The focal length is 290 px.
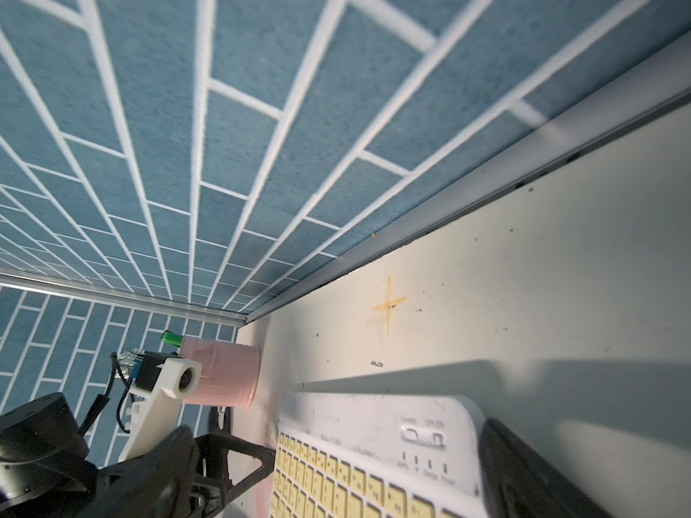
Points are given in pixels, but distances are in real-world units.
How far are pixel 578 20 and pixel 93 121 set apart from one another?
22.6 centimetres

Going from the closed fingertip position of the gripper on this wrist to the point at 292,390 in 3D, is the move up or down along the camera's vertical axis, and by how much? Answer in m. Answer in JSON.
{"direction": "down", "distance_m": 0.070}

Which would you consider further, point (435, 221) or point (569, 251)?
point (435, 221)

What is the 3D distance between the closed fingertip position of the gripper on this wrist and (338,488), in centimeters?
10.3

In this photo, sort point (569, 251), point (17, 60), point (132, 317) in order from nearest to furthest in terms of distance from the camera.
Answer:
point (569, 251)
point (17, 60)
point (132, 317)

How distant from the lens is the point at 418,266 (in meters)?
0.167

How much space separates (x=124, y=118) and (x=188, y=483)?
0.171 meters

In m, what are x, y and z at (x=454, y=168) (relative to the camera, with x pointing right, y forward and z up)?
(0.059, 0.164, 0.046)

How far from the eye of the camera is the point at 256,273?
15.34 inches

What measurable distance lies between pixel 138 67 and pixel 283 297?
33.4 centimetres

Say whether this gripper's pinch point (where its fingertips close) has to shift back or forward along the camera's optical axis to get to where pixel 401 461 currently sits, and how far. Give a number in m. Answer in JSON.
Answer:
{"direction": "forward", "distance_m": 0.036}

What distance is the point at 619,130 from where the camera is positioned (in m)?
0.107

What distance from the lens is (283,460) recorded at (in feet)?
0.807

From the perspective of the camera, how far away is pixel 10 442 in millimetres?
191

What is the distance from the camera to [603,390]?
8.4 cm

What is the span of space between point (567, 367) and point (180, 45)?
0.177 metres

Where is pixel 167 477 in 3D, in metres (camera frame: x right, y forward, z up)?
(-0.050, 0.077, -0.057)

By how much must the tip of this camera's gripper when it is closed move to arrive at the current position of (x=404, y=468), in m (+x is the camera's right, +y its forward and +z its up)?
(0.031, 0.033, -0.032)

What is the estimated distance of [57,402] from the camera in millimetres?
211

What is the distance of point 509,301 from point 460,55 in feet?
0.286

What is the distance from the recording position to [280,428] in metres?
0.273

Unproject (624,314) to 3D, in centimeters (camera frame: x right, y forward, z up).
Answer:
(7.7, 8.4, -1.4)

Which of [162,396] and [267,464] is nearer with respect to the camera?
[162,396]

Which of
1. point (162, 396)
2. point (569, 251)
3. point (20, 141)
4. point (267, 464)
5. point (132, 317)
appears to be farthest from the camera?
point (132, 317)

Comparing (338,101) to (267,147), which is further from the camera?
(267,147)

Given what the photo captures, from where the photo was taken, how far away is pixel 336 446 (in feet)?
0.598

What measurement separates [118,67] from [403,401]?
0.195 meters
